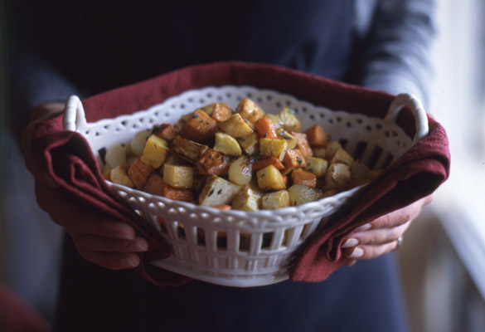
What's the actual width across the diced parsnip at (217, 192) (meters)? 0.025 metres
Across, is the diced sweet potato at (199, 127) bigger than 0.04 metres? no
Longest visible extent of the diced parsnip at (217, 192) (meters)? 0.035 metres
